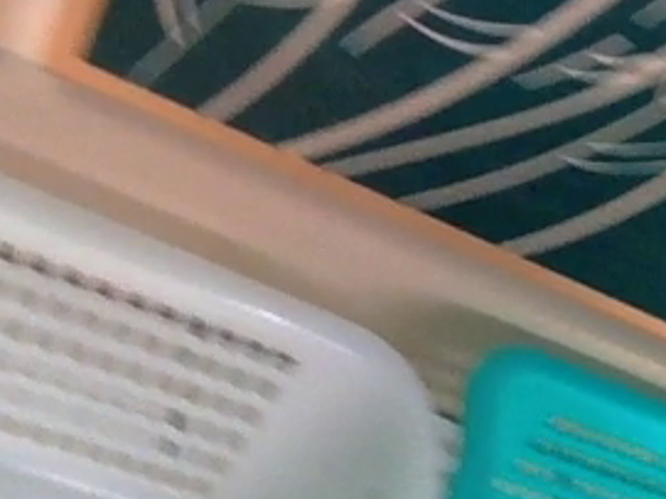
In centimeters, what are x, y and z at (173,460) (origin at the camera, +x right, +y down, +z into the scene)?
(-5.8, 7.8, 36.0)

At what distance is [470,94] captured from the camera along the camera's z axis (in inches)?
13.22

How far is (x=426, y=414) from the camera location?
12.75 inches

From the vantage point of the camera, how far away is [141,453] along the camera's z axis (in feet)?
1.176

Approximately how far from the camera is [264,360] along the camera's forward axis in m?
0.334

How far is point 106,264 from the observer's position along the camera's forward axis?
0.313 meters

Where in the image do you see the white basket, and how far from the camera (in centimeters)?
[13,374], 34.2 centimeters

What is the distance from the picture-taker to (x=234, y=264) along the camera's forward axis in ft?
1.310

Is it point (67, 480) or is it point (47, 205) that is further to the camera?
point (67, 480)

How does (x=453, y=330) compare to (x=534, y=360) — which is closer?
(x=534, y=360)

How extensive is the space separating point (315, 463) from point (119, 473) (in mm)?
77

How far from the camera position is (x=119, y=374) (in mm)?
341

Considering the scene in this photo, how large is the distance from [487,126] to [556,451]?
0.137 m

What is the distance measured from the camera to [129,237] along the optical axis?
0.315 metres

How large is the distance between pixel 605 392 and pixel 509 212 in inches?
3.14

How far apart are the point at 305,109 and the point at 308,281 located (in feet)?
0.273

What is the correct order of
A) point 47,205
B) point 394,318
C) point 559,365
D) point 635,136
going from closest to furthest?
point 47,205 → point 635,136 → point 559,365 → point 394,318

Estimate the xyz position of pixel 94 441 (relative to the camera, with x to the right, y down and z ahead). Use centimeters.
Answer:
(-8.5, 6.9, 35.6)
